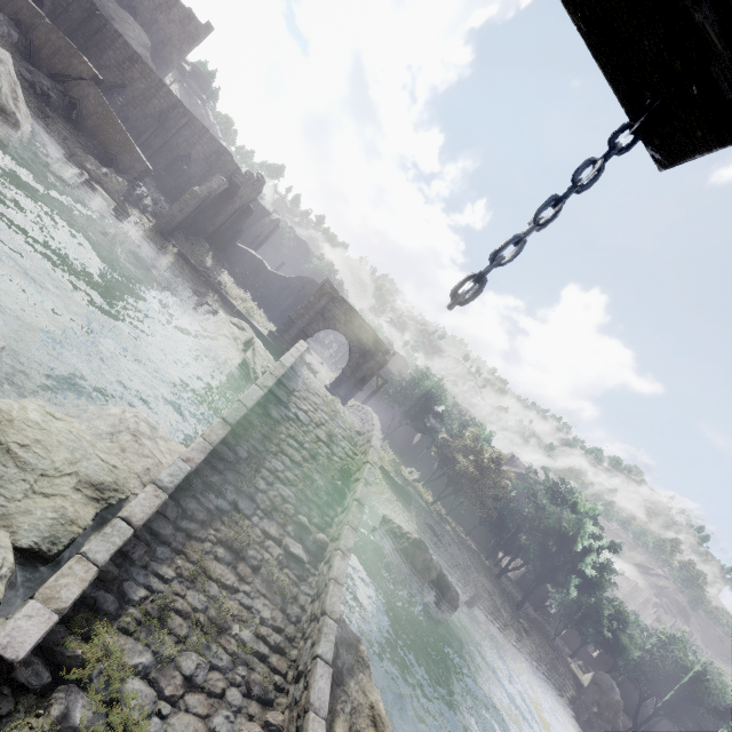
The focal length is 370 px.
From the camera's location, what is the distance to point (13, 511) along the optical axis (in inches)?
182

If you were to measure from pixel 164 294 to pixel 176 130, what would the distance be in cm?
2237

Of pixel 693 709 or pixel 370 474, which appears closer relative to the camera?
pixel 370 474

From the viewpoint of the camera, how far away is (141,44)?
5222 centimetres

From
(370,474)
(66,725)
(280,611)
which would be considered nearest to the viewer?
(66,725)

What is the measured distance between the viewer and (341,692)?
663cm

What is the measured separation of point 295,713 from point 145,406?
31.6 ft

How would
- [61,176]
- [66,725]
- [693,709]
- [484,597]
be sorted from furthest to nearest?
[693,709]
[484,597]
[61,176]
[66,725]

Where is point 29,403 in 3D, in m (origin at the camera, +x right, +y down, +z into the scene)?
(-5.46, 0.60, 5.93)

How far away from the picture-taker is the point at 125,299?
17.1 metres

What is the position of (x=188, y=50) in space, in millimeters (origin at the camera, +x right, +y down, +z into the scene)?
(-28761, -50957, 59188)

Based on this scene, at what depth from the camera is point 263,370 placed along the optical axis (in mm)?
19938

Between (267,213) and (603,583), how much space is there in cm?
5291

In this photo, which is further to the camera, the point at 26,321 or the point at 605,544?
the point at 605,544

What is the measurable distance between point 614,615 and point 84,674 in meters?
46.6

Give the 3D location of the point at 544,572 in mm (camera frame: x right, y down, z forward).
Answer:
(16949, 19548, 34656)

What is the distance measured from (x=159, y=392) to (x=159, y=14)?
72949mm

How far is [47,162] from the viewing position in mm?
19594

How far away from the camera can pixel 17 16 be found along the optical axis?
78.4 ft

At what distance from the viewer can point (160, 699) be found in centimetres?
441

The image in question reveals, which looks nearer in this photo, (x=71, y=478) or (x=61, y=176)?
(x=71, y=478)

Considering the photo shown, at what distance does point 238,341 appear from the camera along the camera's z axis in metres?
22.0

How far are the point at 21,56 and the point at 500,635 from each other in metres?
50.4
